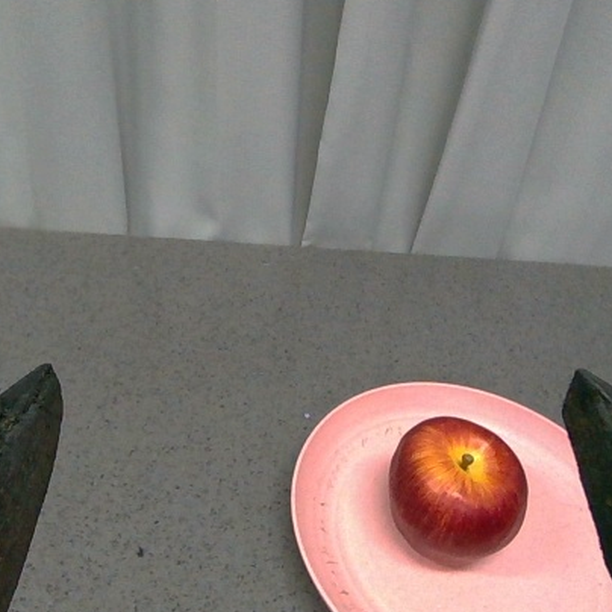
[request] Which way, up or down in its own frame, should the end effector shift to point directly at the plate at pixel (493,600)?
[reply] down
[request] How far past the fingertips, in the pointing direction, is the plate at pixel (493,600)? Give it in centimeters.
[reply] 13.1 centimeters
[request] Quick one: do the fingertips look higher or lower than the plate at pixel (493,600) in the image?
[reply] higher
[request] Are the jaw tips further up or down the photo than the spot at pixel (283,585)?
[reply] up
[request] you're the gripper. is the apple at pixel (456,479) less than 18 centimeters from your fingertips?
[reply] no
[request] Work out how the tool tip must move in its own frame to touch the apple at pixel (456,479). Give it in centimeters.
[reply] 10.6 centimeters to the right / 20.2 centimeters down / 15.8 centimeters forward
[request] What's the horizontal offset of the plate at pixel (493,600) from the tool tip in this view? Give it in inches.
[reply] 5.2 inches to the right
